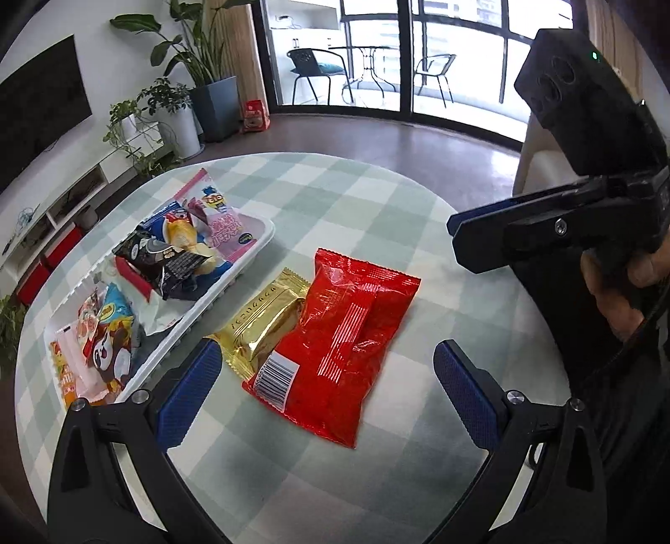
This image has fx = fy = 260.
red packet position in the image - 335,352
proximity winner the surface at 384,319 vs the white tray at 260,247 - The surface at 384,319.
the surface at 256,354 ↔ the gold packet at 260,327 distance - 0.02 m.
distance to the checked tablecloth at 335,201 minus distance to the surface at 416,257 - 0.07 m.
